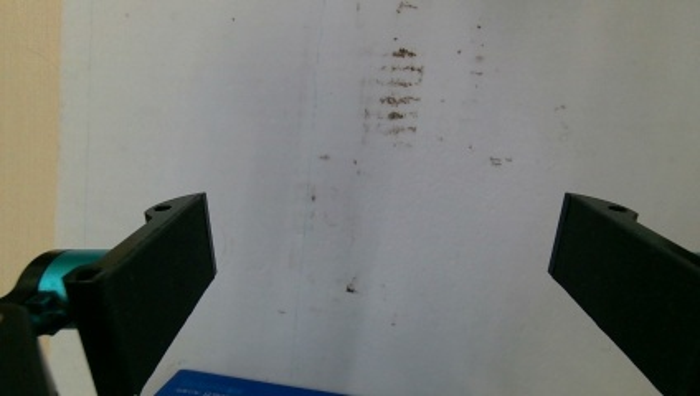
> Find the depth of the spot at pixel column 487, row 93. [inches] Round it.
Maybe 10 inches.
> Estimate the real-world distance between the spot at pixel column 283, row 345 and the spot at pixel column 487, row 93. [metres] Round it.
Roughly 0.25 metres in a straight line.
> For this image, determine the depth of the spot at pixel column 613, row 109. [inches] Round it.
Maybe 10 inches.
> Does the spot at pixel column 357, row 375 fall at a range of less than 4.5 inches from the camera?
No
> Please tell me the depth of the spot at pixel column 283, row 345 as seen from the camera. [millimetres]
That's 285 millimetres.
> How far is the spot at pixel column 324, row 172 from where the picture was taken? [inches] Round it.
That's 11 inches.
